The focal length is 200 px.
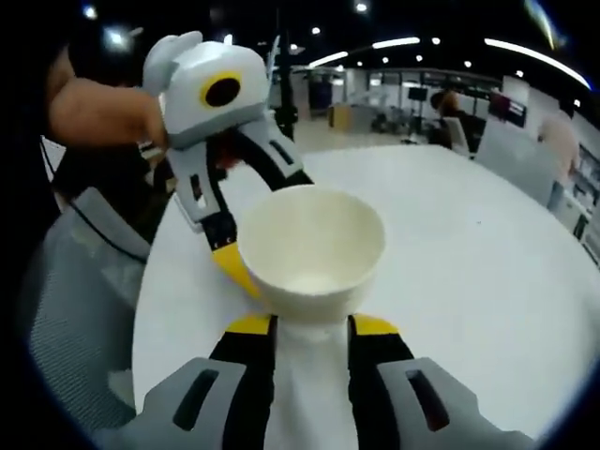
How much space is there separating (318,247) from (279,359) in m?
0.110

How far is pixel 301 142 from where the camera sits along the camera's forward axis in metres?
4.039

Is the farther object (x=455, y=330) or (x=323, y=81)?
(x=323, y=81)

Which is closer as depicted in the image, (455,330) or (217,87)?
(217,87)

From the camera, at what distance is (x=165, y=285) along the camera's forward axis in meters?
0.207

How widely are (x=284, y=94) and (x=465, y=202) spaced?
65.9 centimetres

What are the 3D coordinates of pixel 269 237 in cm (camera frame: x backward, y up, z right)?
(-11.8, -0.6, -2.4)

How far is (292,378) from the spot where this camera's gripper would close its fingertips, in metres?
0.076

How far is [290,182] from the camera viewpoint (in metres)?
0.146

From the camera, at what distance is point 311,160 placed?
56.1cm

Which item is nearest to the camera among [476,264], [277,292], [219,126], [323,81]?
[277,292]

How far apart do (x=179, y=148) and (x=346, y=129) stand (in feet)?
17.826

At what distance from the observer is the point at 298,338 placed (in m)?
0.163

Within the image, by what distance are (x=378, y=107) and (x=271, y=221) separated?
603.0 cm

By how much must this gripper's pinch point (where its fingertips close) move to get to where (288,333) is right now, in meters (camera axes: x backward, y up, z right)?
(-0.040, -0.044, -0.031)

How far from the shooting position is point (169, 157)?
0.110m

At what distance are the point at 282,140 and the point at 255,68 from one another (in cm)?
6.4

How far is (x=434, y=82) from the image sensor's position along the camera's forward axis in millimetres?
3536

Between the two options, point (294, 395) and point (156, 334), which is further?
point (156, 334)

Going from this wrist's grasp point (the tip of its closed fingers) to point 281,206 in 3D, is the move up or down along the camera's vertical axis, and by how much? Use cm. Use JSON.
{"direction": "up", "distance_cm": 6.8}

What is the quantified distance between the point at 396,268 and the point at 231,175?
464 mm

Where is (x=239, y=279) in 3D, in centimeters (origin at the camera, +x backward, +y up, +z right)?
(-11.5, -3.2, -4.3)

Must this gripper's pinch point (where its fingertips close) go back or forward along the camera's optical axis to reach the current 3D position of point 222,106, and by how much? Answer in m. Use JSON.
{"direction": "back", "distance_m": 0.029}

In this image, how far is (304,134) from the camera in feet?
15.470

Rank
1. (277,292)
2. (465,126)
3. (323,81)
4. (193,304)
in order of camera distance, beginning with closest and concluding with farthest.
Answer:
1. (277,292)
2. (193,304)
3. (465,126)
4. (323,81)

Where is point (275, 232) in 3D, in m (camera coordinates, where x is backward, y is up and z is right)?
(-0.121, -0.003, -0.021)

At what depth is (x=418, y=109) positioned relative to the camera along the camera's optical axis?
419.6 centimetres
